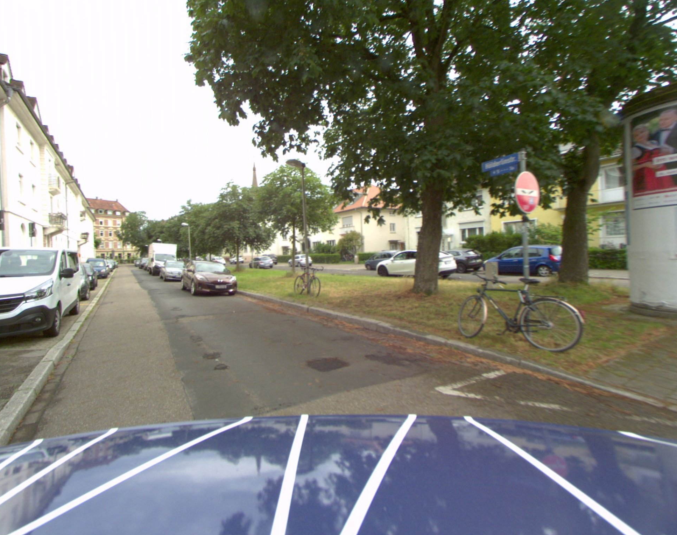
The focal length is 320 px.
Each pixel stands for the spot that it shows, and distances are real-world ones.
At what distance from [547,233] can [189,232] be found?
100 feet

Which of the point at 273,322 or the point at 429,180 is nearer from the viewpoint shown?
the point at 429,180

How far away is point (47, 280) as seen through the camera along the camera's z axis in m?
5.92

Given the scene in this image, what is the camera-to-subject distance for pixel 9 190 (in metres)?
14.9

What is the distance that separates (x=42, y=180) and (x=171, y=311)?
70.5 feet

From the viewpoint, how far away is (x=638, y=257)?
6504mm

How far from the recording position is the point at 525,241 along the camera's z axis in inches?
944

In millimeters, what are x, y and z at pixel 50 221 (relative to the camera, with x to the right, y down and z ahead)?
(-22254, -3504, 22059)

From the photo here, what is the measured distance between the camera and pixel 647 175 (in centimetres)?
621

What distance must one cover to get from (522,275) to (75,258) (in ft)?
69.2

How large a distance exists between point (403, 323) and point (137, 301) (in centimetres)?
1045

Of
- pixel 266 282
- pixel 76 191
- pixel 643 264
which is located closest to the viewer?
pixel 643 264

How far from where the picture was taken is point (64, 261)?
7.25 meters

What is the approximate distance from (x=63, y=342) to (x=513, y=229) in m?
27.5

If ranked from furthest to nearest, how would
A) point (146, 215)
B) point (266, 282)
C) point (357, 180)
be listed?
point (146, 215), point (266, 282), point (357, 180)

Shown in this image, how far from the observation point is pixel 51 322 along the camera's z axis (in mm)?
5986

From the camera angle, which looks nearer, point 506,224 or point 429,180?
point 429,180

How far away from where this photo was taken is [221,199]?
83.5 ft

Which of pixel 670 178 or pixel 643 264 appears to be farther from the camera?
pixel 643 264

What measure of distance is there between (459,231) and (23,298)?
99.7 feet

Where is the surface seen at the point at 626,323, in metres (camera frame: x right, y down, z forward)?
(5.28, 1.04, 6.62)

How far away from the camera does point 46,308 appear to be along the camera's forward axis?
18.7 ft

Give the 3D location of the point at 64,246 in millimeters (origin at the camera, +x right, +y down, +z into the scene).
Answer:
(-27469, -2042, 28778)
